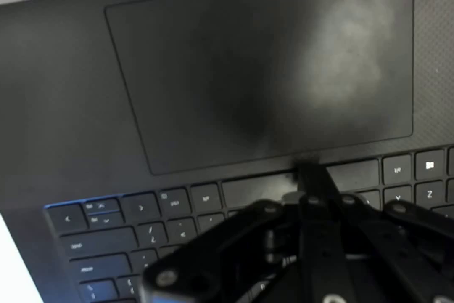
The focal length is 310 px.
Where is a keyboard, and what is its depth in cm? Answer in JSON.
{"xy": [102, 240], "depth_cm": 18.4}
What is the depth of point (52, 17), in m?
0.144
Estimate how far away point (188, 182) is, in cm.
17.3
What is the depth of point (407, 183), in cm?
17.8
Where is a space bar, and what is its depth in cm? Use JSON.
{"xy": [257, 187], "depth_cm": 17.5}
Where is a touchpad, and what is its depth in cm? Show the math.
Location: (270, 80)
Edges: (128, 91), (409, 48)
Apparent size = sqrt((409 - 128)^2 + (91 - 48)^2) = 284 px
Actual size: about 14.2 cm
Depth = focal length * actual size / apparent size = 310 * 14.2 / 284 = 15.5 cm
